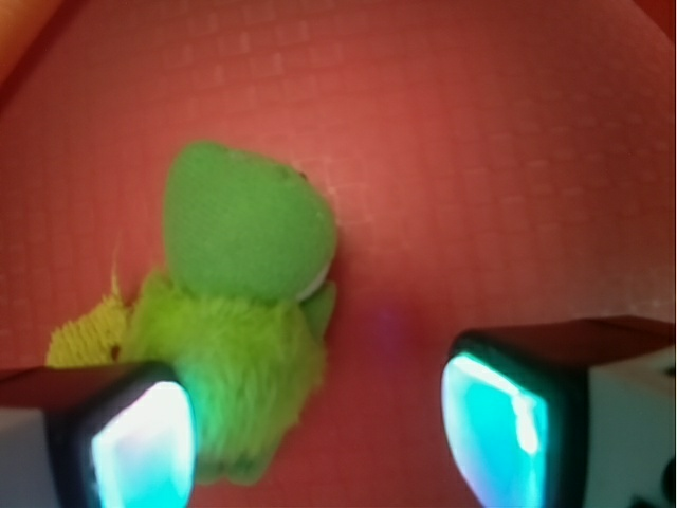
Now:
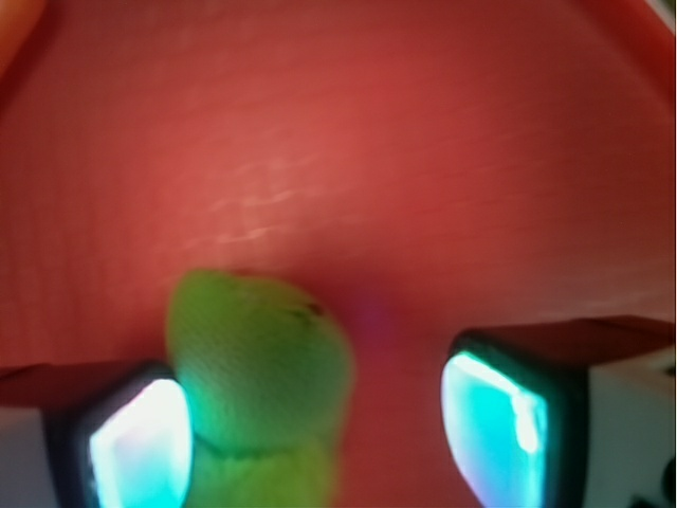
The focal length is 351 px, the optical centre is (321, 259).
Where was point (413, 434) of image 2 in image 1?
[417, 372]
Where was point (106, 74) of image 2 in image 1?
[126, 28]
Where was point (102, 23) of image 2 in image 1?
out of view
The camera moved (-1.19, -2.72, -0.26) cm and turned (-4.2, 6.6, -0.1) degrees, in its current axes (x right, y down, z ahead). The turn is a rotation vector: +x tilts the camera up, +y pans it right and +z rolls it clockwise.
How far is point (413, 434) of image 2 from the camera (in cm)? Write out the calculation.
In image 1: (417, 372)
Lens distortion: small
With the camera's turn undone = (417, 372) rotated by (4.2, -6.6, 0.1) degrees = (373, 342)
Disparity in y = 342 - 434 = -92 px
Pixels from centre = 342 - 259 = 83 px
Depth = (focal length * move down - pixels from centre * move ahead) / disparity = (351 * (-2.72) - 83 * (-0.26)) / (-92) = (-954.72 - (-21.58)) / (-92) = -933.14 / (-92) = 10.1 cm
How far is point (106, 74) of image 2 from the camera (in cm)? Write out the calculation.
In image 1: (126, 28)
Lens distortion: too large to triangulate
Depth ~ 8.8 cm
